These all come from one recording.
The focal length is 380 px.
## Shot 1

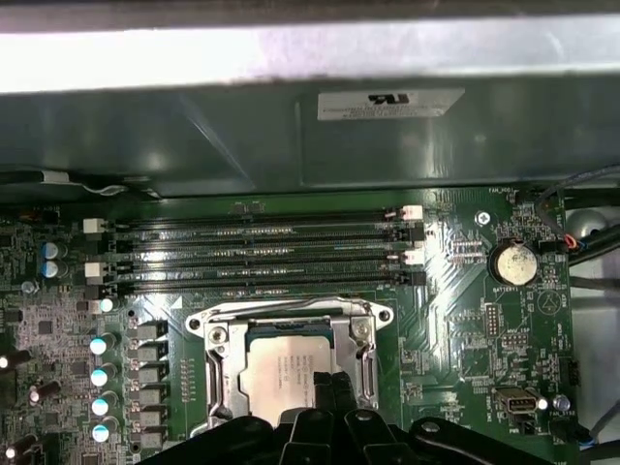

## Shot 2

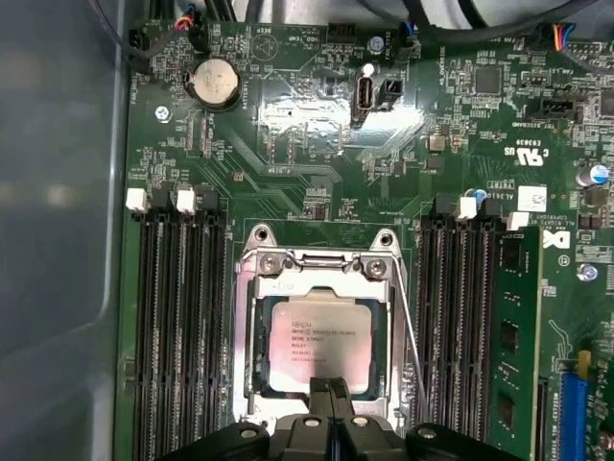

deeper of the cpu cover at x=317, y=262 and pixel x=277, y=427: The cpu cover at x=317, y=262
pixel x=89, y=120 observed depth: 147 mm
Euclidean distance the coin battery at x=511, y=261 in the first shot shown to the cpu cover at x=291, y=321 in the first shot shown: 112 mm
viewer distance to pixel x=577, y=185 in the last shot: 172 mm
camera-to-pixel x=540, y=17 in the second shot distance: 162 mm
